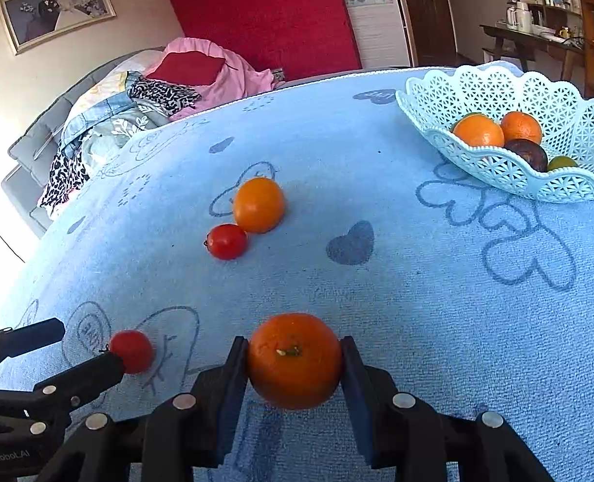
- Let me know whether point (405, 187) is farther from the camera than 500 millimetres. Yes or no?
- No
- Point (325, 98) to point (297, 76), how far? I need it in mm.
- ~2812 millimetres
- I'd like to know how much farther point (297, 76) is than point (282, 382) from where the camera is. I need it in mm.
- ~2682 millimetres
